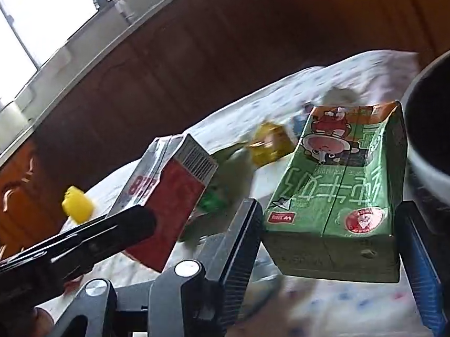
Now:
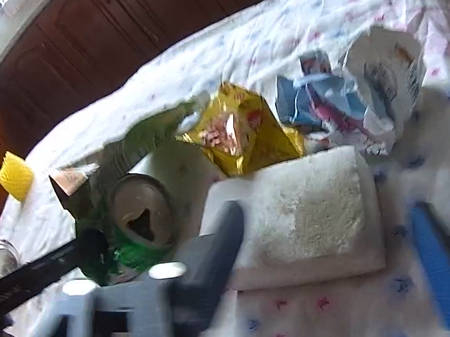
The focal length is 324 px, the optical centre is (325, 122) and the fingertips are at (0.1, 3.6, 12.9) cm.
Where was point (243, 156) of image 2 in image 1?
[276, 151]
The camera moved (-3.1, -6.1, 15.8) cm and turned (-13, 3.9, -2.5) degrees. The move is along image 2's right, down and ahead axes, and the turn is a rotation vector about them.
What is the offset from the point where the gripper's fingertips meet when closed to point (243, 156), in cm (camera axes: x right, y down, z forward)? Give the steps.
In image 1: (276, 151)
Lens distortion: small
Corrected for the turn = (276, 151) rotated by (13, -3.9, 2.5) degrees = (253, 74)
Shift in y = 74 − 156 = -82 px
Pixels from centre = 74 − 122 = -48 px
Depth = (focal length × move down − pixels from centre × move ahead) ÷ shift = (324 × (-6.1) − (-48) × 15.8) ÷ (-82) = (-1976.4 − (-758.4)) ÷ (-82) = -1218 ÷ (-82) = 14.9 cm
Right of the camera = (x − centre x) × depth ÷ focal length = (243 − 325) × 14.9 ÷ 324 = -3.8 cm
Down from the camera = (y − centre y) × depth ÷ focal length = (156 − 122) × 14.9 ÷ 324 = 1.6 cm
Offset = (right, down, depth) − fingertips = (-3.8, 1.6, 14.9) − (0.1, 3.6, 12.9) = (-3.9, -2.0, 2.0) cm
Is that point where the fingertips would close? no
